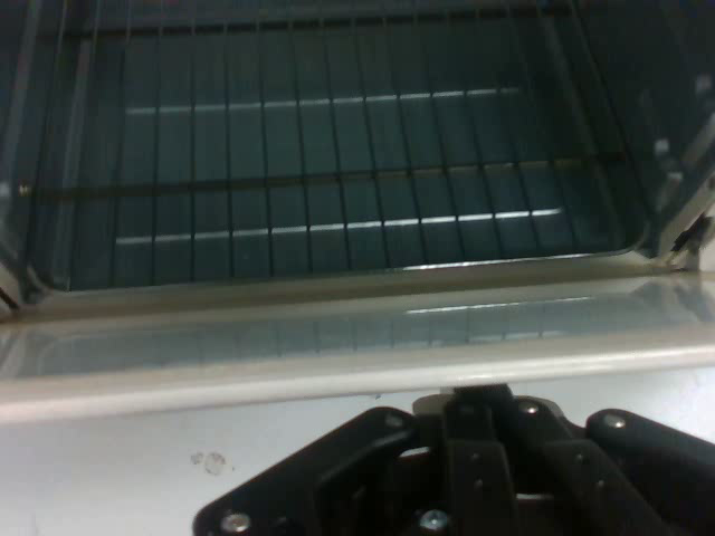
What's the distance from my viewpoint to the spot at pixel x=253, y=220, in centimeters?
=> Maybe 45.4 cm.
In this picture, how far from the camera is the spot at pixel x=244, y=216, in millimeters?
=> Roughly 456 mm from the viewpoint.
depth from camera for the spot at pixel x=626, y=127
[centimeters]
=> Maybe 44.7 cm.
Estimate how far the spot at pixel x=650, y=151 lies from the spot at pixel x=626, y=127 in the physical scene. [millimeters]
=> Around 40 mm, point to point.
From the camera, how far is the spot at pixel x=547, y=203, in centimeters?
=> That's 46.2 cm.
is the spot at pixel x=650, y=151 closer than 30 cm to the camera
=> No
